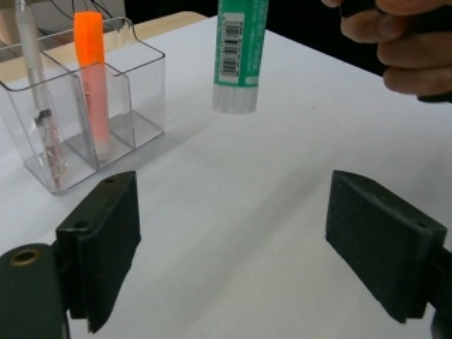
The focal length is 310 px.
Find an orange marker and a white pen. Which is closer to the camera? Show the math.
Orange marker: pixel (86, 19), depth: about 24.0 cm
White pen: pixel (24, 19), depth: about 21.7 cm
Comparison: 21.7 < 24.0
Closer to the camera: white pen
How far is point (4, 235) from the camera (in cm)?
22.6
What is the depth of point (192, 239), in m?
0.239
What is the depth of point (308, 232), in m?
0.254
